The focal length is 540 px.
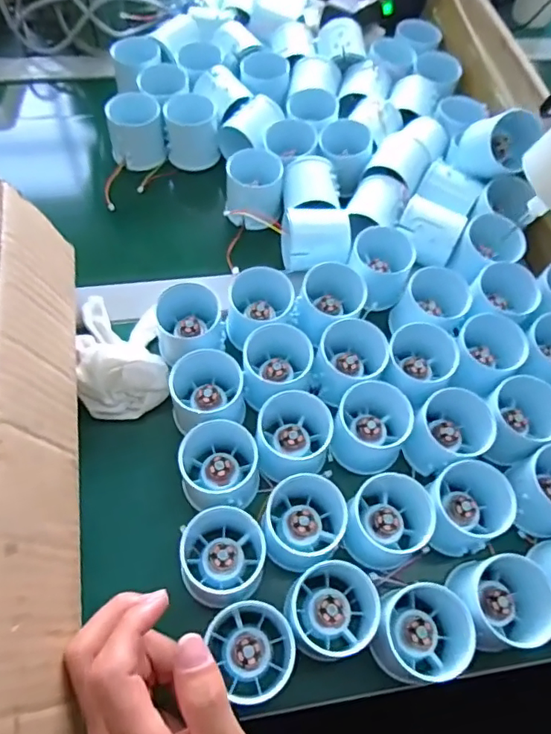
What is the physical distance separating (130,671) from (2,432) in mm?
137

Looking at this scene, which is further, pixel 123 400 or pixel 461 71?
pixel 461 71

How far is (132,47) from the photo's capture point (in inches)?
23.21

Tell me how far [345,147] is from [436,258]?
147 millimetres

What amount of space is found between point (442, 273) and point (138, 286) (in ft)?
0.87

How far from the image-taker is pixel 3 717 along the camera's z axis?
0.24 metres

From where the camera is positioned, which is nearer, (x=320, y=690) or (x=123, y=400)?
(x=320, y=690)

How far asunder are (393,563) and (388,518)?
1.46 inches

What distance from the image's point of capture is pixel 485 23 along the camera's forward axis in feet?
1.82

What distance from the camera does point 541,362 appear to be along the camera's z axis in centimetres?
41.2

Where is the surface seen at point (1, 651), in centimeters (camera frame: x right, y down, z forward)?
(-12.5, 13.0, 24.8)

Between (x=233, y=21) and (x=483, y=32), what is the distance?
0.880 feet

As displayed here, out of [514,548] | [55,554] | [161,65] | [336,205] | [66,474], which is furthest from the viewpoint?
[161,65]

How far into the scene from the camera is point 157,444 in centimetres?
42.0

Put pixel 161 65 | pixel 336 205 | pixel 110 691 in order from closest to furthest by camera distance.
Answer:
pixel 110 691, pixel 336 205, pixel 161 65

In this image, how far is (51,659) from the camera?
0.894ft

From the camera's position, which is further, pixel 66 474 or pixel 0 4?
pixel 0 4

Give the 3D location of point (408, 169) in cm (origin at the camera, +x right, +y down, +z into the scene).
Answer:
(12.4, -18.4, 50.7)

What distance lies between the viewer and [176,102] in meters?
0.54

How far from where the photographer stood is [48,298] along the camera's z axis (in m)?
0.37

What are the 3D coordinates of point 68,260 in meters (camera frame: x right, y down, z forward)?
(-0.158, -0.081, 0.415)

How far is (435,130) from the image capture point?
0.55 m

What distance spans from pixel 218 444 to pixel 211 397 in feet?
0.11
